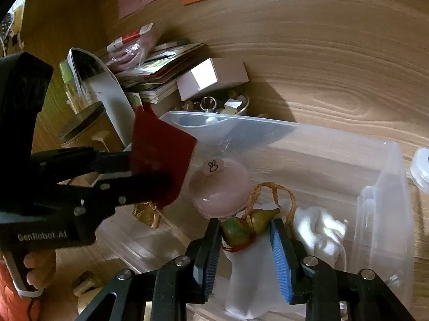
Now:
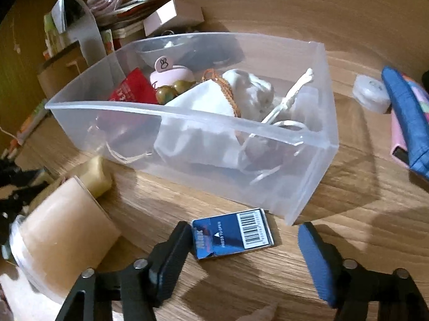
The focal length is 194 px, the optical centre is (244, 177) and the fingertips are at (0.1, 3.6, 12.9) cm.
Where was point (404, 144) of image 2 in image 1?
out of view
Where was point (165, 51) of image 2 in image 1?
[208, 128]
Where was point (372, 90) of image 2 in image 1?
out of view
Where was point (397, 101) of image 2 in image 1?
out of view
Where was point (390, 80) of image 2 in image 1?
out of view
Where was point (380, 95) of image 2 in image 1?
out of view
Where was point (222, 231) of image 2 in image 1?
out of view
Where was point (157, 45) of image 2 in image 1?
[198, 118]
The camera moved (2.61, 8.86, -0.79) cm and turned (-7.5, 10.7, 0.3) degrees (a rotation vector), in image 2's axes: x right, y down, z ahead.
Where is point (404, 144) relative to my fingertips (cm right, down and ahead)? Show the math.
Match in image 1: out of view, so can't triangulate
Estimated depth ≈ 14.7 cm
Right of the camera ≈ 16.7 cm
Down from the camera ≈ -3.5 cm
From the fingertips = (right, down, depth) - fingertips = (16.7, -3.5, 14.7) - (0.1, 3.6, 12.9) = (16.6, -7.1, 1.8) cm
Would the fingertips close on that exact spot? no
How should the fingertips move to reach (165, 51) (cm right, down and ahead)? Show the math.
Match in image 1: (208, 128)
Lens distortion: too large to triangulate
Estimated depth ≈ 20.4 cm
Right of the camera ≈ -10.6 cm
Down from the camera ≈ -17.0 cm
From the fingertips = (right, down, depth) - fingertips = (-10.6, -17.0, 20.4) - (0.1, 3.6, 12.9) = (-10.7, -20.6, 7.5) cm
Would the fingertips close on that exact spot? no
